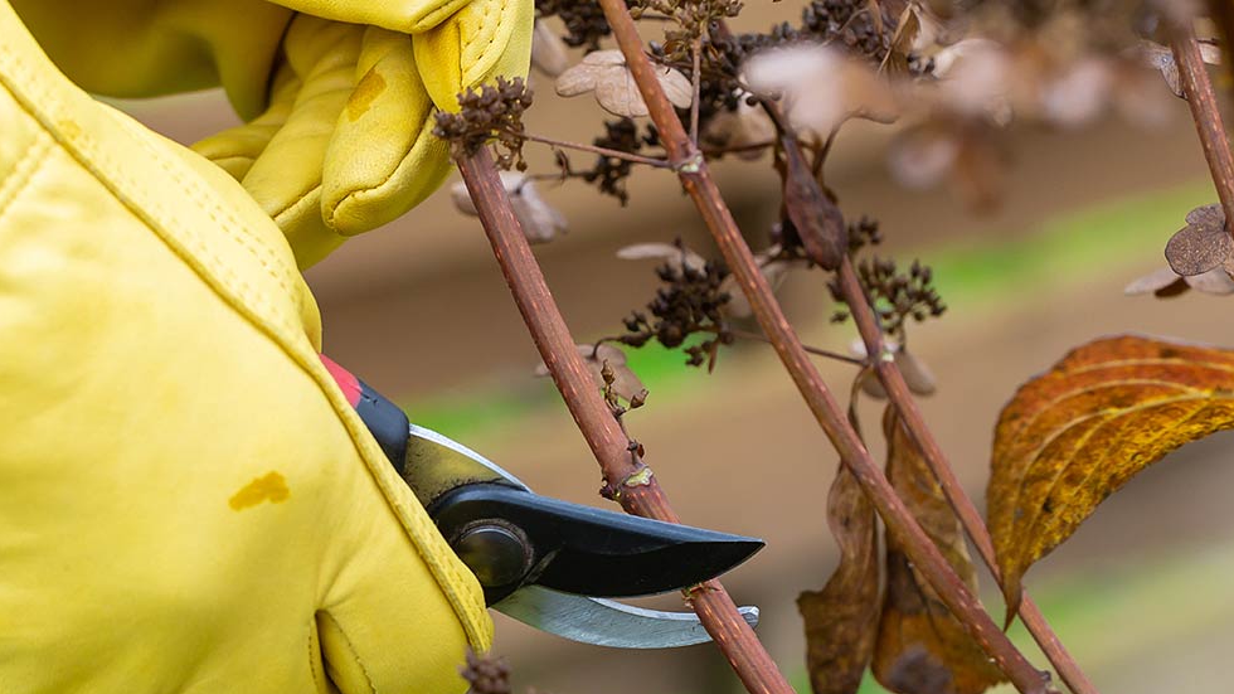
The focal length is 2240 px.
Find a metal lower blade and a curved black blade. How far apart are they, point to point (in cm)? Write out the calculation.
Metal lower blade: pixel (606, 619), depth ≈ 48.9 cm
Curved black blade: pixel (589, 544), depth ≈ 45.5 cm
Gap across the image ≈ 1.7 cm
Depth gap = 48.9 − 45.5 = 3.4 cm
Total distance = √(gap across the image² + depth gap²) = √(1.7² + 3.4²) = 3.8 cm
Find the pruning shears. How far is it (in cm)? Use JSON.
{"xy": [549, 540], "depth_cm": 46.1}
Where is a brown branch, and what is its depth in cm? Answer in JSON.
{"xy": [659, 506], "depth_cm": 46.5}
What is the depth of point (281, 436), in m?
0.423
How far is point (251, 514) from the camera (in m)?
0.423
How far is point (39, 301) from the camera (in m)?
0.406
